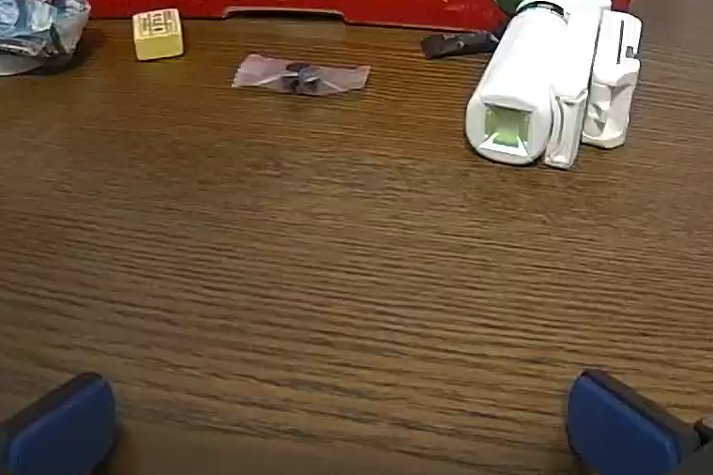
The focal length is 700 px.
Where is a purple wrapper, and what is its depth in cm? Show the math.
Location: (301, 77)
Edge pixels: (236, 70), (366, 82)
Size in the image = sqrt((366 - 236)**2 + (82 - 70)**2) = 131 px
True size ~ 5.5 cm
Depth = focal length * true size / size in the image = 700 * 5.5 / 131 = 29.4 cm
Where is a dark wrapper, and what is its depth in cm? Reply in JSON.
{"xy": [461, 44], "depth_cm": 29.3}
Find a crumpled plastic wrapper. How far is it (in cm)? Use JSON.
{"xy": [17, 30], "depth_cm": 27.8}
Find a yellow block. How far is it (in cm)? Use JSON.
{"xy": [158, 35], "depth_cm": 28.9}
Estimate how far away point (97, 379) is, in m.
0.129
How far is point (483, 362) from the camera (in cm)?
16.5
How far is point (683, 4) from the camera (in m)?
0.366
